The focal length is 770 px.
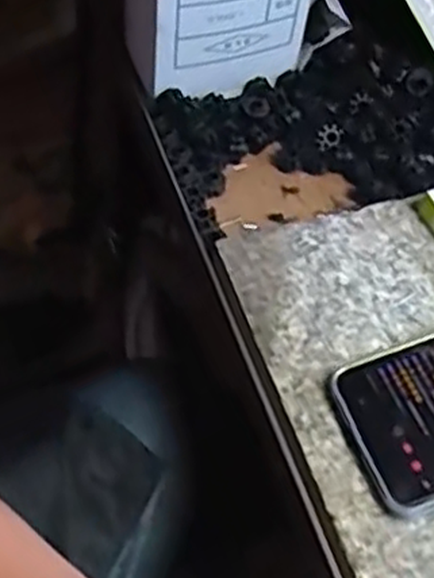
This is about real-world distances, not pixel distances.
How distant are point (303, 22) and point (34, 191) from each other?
804 mm

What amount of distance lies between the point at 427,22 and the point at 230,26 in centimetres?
14.3

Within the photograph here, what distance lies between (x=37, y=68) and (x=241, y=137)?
638 millimetres

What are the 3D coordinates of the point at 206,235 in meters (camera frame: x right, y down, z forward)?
(-0.007, -0.034, 0.487)

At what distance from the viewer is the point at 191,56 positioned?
1.706ft

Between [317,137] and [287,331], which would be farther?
[317,137]

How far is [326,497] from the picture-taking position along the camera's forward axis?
383 millimetres

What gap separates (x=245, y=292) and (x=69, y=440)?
0.538 ft

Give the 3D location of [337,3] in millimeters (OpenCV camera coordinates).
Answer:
(87, -205, 538)

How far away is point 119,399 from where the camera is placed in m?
0.538

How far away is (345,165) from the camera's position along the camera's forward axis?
1.744ft

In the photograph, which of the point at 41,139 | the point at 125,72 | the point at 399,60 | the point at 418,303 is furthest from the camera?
the point at 41,139

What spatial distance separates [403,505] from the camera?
37.5cm

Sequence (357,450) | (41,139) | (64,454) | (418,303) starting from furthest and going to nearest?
1. (41,139)
2. (64,454)
3. (418,303)
4. (357,450)

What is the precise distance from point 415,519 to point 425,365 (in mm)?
73

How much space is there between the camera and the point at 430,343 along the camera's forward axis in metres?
0.414

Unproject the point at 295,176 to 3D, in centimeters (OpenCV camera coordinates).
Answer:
(5.4, -7.8, 53.2)

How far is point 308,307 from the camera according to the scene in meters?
0.443

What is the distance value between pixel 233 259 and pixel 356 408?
112 millimetres

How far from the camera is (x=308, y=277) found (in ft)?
1.491

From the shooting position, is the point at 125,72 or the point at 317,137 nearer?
the point at 317,137

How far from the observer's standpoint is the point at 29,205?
1276 millimetres

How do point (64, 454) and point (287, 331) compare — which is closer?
point (287, 331)
